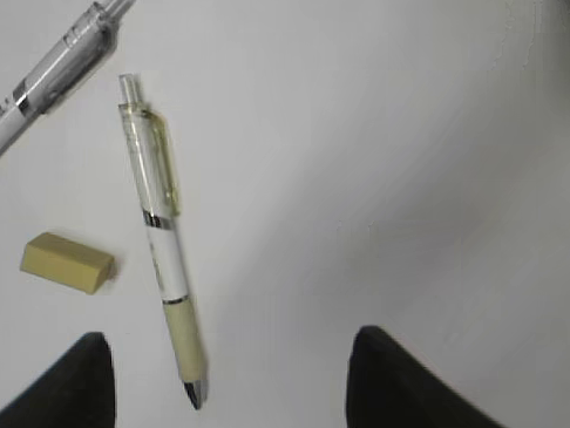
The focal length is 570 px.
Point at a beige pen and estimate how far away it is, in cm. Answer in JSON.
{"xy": [162, 236], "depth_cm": 23.9}
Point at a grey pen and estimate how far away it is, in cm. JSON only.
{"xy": [7, 119], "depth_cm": 22.9}
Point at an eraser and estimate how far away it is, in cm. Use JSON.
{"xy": [68, 260], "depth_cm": 23.3}
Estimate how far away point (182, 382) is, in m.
0.259
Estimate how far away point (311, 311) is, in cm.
25.2
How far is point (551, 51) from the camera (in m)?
0.218
